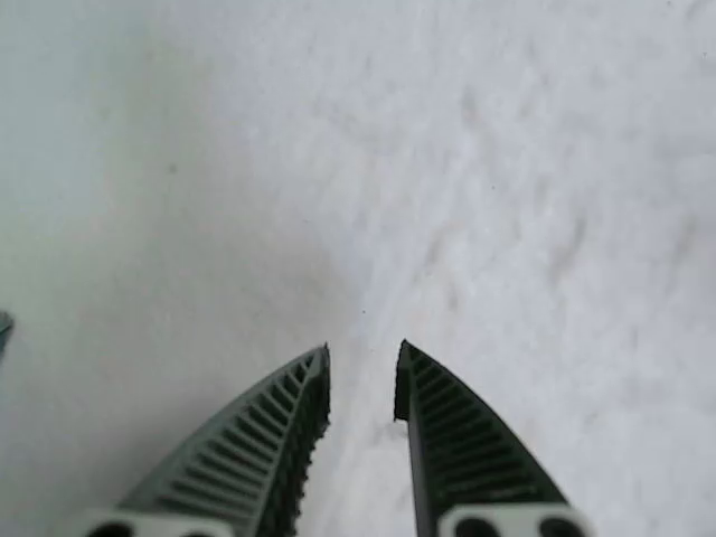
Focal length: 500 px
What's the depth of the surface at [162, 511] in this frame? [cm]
7.5 cm

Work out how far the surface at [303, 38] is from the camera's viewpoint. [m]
0.185 m

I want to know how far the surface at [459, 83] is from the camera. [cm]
17.4 cm

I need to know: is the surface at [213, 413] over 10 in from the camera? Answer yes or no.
no

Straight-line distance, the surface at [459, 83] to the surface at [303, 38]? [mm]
59 mm

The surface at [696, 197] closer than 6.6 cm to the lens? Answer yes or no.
no

